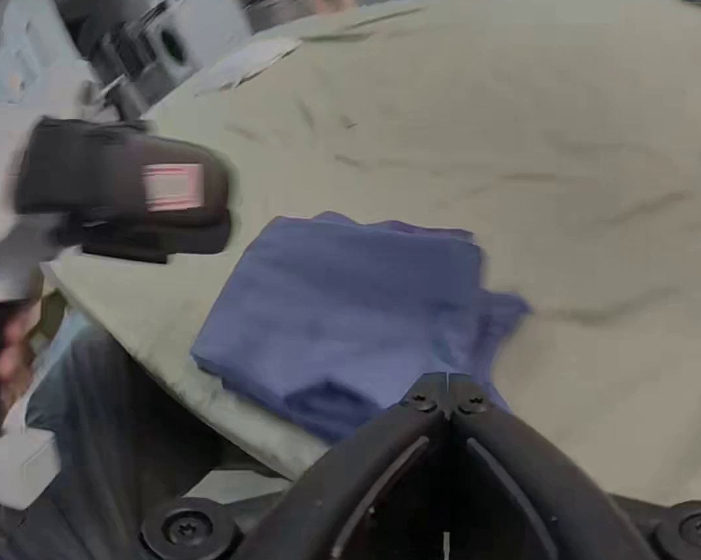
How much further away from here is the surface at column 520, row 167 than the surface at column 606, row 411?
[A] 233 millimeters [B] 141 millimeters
[B]
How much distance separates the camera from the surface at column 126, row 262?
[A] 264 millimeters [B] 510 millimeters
[B]
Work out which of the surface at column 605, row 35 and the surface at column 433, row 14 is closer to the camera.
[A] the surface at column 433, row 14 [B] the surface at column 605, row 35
[B]
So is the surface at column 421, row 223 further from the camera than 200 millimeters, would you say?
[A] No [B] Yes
[B]
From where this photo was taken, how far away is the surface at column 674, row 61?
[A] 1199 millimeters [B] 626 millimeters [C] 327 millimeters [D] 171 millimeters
[C]
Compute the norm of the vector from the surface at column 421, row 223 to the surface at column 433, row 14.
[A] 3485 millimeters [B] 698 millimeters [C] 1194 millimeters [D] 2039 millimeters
[B]
